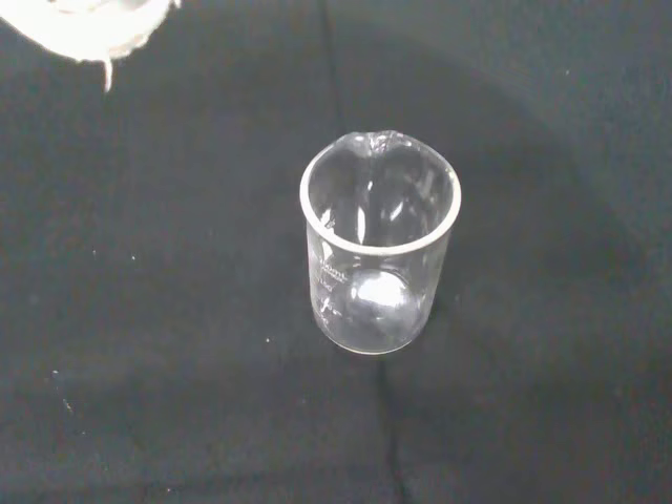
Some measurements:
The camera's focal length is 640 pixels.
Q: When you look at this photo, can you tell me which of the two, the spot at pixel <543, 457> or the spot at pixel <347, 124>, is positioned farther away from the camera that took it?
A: the spot at pixel <347, 124>
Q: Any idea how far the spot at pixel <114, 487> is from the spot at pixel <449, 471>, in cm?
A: 15.6 centimeters
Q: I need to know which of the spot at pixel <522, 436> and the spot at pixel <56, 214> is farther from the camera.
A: the spot at pixel <56, 214>
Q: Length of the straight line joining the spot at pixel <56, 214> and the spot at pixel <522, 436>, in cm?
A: 28.6 centimeters
